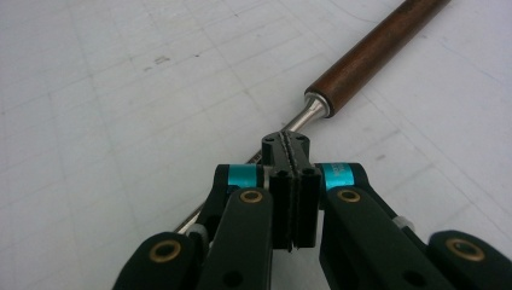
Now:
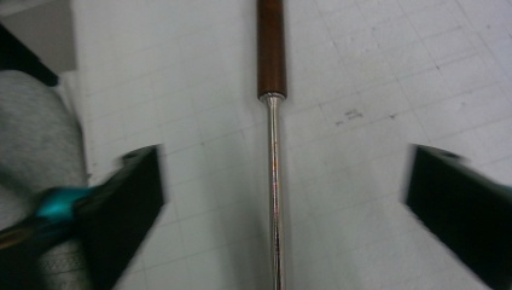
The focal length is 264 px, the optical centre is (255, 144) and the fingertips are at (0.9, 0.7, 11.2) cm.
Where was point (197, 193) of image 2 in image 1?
out of view
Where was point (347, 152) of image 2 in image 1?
[153, 90]
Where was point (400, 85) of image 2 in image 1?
[204, 31]
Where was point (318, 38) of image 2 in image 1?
[135, 12]
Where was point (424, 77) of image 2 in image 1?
[225, 23]
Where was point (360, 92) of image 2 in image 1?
[169, 43]
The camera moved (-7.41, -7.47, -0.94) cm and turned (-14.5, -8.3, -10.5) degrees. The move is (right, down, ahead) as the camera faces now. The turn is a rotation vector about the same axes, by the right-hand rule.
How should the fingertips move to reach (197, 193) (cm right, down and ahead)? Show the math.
In image 1: out of view, so can't triangulate
Depth ≈ 14.8 cm
Right of the camera = (x - centre x) * depth / focal length = (197 - 255) * 14.8 / 264 = -3.3 cm
Down from the camera = (y - centre y) * depth / focal length = (193 - 144) * 14.8 / 264 = 2.7 cm
From the fingertips = (right, down, depth) - fingertips = (-3.3, 2.7, 14.8) - (0.9, 0.7, 11.2) = (-4.2, 2.0, 3.6) cm
Would closing now pinch that exact spot? no
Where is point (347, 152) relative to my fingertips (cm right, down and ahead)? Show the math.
In image 1: (153, 90)
Lens distortion: small
Without the rotation = (153, 90) rotated by (14.5, 8.3, 10.5) degrees = (206, 3)
Parallax in y = 3 - 152 = -149 px
Pixels from centre = 3 - 144 = -141 px
Depth = (focal length * move down - pixels from centre * move ahead) / parallax = (264 * (-7.47) - (-141) * (-0.94)) / (-149) = (-1972.08 - 132.54) / (-149) = -2104.62 / (-149) = 14.1 cm
Right of the camera = (x - centre x) * depth / focal length = (347 - 255) * 14.1 / 264 = 4.9 cm
Down from the camera = (y - centre y) * depth / focal length = (152 - 144) * 14.1 / 264 = 0.4 cm
From the fingertips = (right, down, depth) - fingertips = (4.9, 0.4, 14.1) - (0.9, 0.7, 11.2) = (4.0, -0.3, 2.9) cm
Would closing now pinch that exact spot? no
